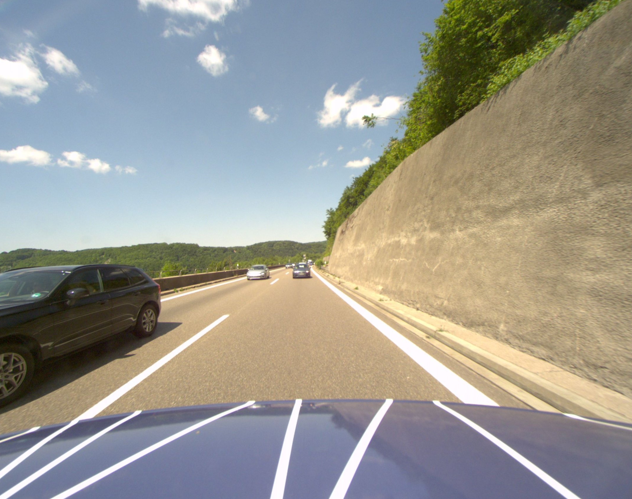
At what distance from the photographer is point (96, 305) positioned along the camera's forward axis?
4.31 meters

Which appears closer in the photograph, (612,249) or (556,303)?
(612,249)

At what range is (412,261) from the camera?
852 centimetres

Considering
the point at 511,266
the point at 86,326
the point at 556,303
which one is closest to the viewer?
the point at 556,303

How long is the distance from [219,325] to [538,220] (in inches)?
281

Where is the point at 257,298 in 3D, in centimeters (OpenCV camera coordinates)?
(-282, 233, 1238)

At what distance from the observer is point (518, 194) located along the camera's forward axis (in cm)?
485

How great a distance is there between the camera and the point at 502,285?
467 centimetres

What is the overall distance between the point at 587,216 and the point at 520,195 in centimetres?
130

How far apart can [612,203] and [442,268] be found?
11.4 ft

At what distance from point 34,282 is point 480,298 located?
24.8ft

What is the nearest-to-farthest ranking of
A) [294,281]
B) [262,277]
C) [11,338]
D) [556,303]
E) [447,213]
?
1. [11,338]
2. [556,303]
3. [447,213]
4. [294,281]
5. [262,277]

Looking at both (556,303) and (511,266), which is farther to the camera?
(511,266)

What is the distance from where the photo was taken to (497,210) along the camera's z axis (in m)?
5.28

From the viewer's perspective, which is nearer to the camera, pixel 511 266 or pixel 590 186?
pixel 590 186

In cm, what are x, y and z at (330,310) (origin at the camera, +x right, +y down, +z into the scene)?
(47, 205, 886)

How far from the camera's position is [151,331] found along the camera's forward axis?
5.73m

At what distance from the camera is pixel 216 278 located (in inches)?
921

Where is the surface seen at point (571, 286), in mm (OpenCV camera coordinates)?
(3182, 479, 3548)

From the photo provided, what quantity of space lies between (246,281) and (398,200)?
1630 cm

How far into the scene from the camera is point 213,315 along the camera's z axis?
8426 mm

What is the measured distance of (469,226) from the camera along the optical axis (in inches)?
239

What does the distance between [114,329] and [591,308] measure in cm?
694
